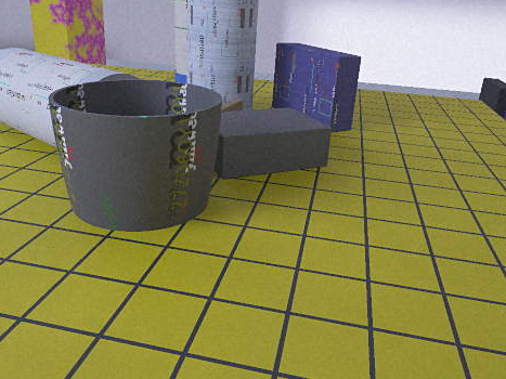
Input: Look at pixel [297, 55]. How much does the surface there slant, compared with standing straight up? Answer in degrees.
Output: 0
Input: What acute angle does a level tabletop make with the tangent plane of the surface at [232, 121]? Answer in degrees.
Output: 0
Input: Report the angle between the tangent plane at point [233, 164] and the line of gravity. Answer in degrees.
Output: 0
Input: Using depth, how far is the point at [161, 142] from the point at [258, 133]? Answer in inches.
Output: 3.9
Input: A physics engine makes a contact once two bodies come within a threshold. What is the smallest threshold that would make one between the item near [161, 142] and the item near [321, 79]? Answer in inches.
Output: 6.5
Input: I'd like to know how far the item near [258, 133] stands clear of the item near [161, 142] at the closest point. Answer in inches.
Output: 0.6
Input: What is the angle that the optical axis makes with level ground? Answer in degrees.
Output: 24
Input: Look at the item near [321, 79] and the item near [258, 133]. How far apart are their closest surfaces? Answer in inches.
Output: 2.1
